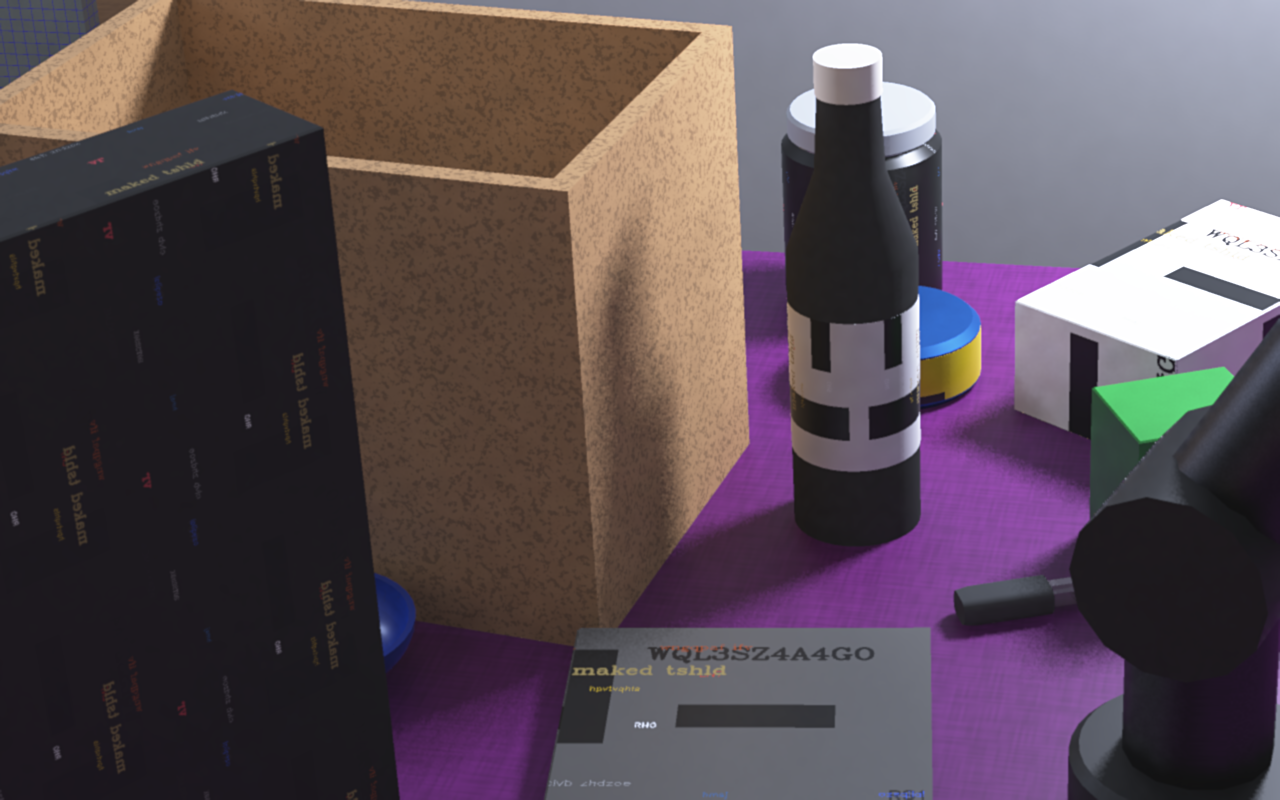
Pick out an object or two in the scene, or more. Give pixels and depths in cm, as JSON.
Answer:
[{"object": "bottle", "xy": [853, 321], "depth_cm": 125.3}, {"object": "plug", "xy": [1012, 599], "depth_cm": 123.5}]

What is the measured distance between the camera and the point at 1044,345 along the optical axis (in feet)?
4.545

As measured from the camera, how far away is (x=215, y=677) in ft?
3.303

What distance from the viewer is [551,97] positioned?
52.81 inches

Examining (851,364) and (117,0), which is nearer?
(851,364)

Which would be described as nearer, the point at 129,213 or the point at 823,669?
the point at 129,213

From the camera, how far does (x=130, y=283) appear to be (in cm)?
92.8

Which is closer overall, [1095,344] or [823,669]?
[823,669]

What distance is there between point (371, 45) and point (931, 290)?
32.2cm

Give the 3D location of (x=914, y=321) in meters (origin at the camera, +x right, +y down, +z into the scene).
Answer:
(0.124, -0.036, 1.271)

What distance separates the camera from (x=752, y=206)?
190.5 cm

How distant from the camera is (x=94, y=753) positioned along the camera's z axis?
980 mm

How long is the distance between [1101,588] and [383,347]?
34.4 cm

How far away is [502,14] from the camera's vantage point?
133.3 cm

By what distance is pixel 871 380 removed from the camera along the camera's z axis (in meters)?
1.267

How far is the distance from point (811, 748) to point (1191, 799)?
6.25 inches

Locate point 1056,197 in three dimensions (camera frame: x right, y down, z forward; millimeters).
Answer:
(274, -133, 1847)

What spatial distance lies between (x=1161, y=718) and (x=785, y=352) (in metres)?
0.475
